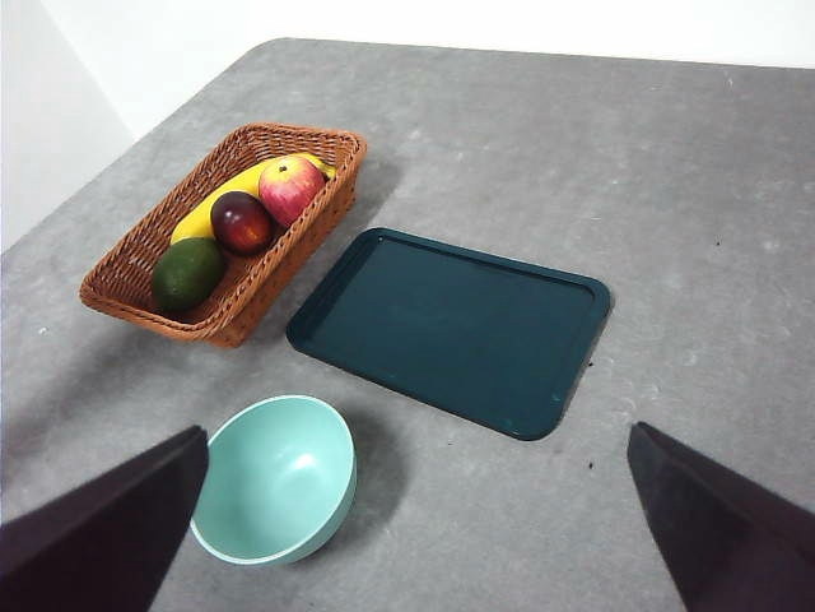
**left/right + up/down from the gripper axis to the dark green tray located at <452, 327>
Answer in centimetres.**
3 right, then 13 down

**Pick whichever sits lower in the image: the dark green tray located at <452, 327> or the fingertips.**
the fingertips

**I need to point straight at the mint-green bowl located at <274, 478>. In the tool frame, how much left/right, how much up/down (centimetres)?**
11 left, then 21 down

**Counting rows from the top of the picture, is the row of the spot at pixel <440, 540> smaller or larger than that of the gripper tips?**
larger

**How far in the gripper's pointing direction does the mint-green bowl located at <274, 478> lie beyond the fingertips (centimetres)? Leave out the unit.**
26

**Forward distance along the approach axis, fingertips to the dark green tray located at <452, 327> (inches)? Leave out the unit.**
14

